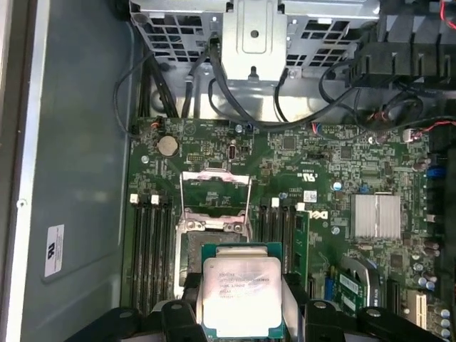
the silver heatsink grasp width = 4.7 centimetres
the green motherboard distance from viewpoint = 28.4 centimetres
